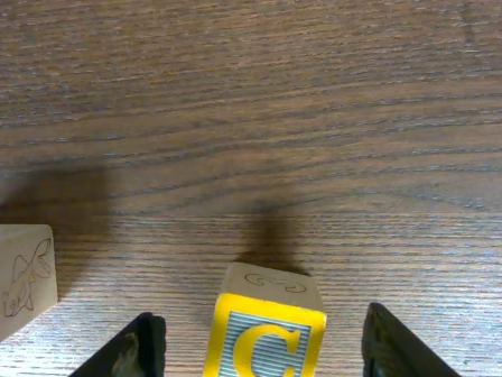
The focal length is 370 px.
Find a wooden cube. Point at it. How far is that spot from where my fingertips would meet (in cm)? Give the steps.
Where the fingertips would meet: at (247, 331), depth ≈ 9.5 cm
Wooden cube: at (269, 315), depth ≈ 9.5 cm
Ahead = object depth − fingertip depth = 9.5 − 9.5 = 0.0 cm
Right of the fingertips ≈ 0.6 cm
Down from the fingertips ≈ -0.4 cm
Total distance = √(ahead² + right² + down²) = √(0.0² + 0.6² + (-0.4)²) = 0.7 cm
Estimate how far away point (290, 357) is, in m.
0.096
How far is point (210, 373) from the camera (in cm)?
9.6
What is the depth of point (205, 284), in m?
0.128
